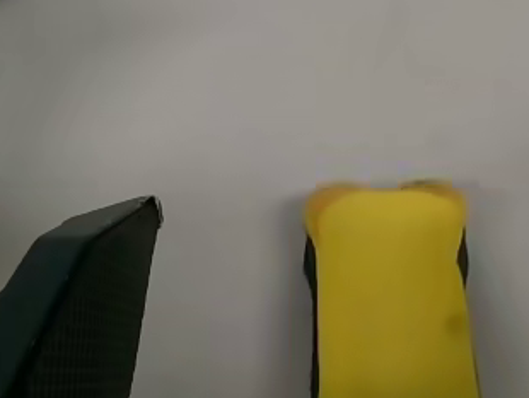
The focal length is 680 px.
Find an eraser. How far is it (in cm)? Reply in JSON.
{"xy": [400, 352], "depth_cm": 13.4}
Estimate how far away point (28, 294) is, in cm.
6.9
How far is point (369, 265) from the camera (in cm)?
14.2
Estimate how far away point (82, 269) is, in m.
0.07
